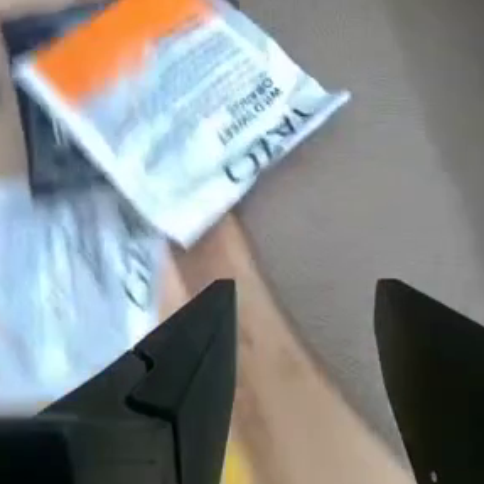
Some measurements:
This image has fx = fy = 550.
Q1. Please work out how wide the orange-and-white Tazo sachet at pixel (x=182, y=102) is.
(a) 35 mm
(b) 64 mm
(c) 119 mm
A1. b

